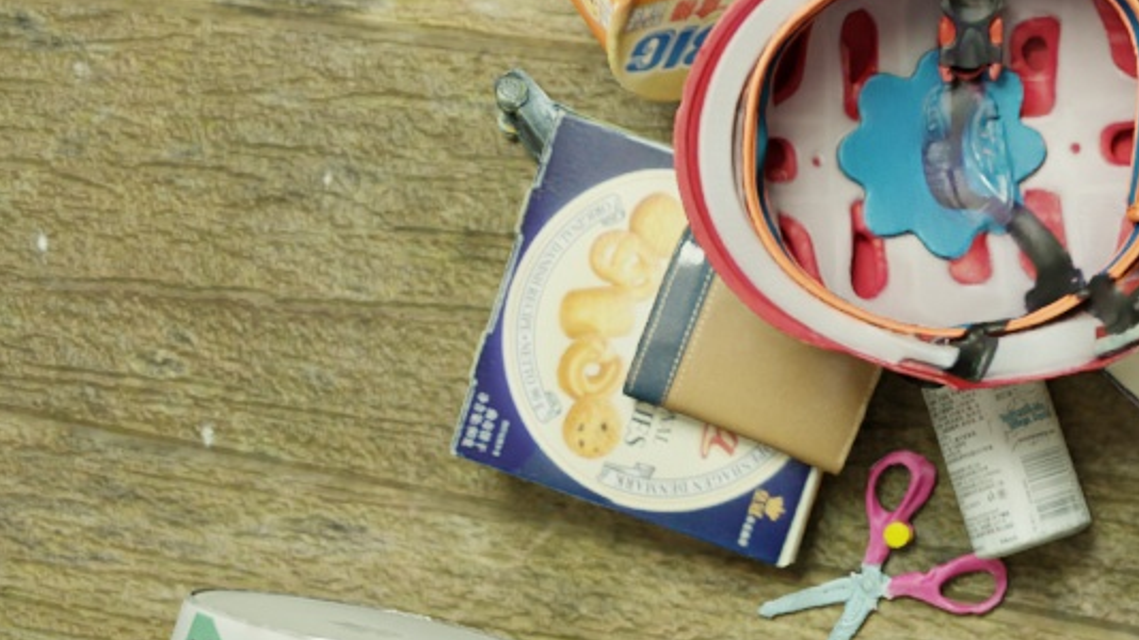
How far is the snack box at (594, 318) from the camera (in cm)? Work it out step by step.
Endpoints: (470, 367), (819, 482)
Actual span ≈ 18.4 cm
Apparent span = sqrt((819 - 470)^2 + (482 - 367)^2) = 367 px
Focal length ≈ 1960 px
Distance from the camera = focal length * actual span / apparent span = 1960 * 18.4 / 367 = 98.3 cm
